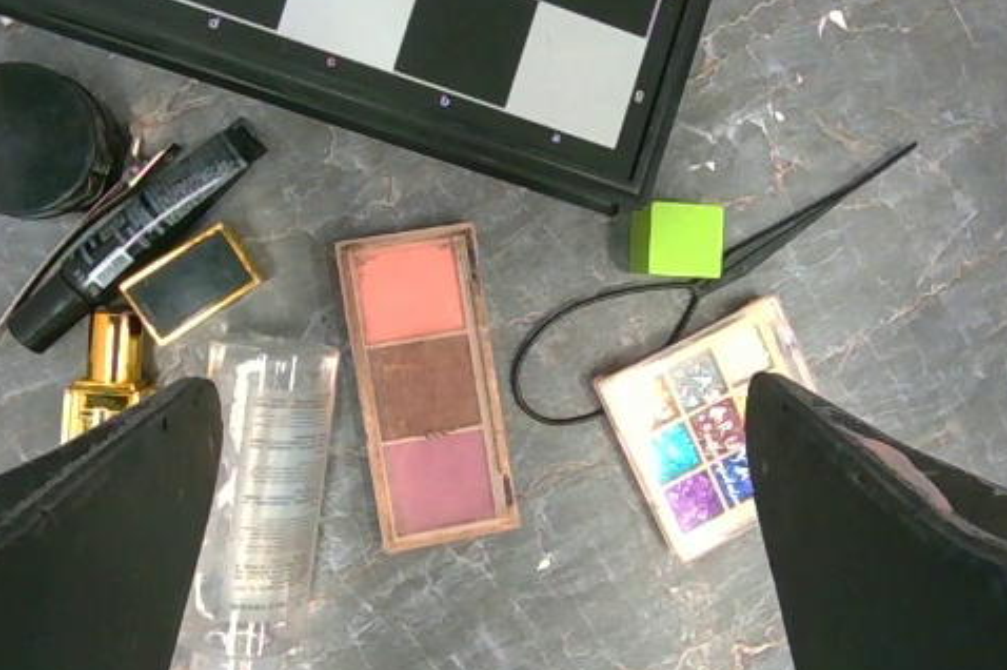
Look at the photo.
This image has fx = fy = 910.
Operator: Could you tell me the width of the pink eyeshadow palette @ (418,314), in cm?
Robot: 4.5 cm.
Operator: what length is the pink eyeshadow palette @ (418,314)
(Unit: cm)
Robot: 10.5 cm.
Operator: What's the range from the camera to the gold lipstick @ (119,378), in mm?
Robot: 284 mm.
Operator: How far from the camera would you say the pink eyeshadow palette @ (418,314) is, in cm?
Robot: 30.6 cm.
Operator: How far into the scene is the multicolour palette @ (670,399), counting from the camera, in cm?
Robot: 31.8 cm.
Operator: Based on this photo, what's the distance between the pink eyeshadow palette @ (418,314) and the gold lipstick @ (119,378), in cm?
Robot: 9.6 cm.
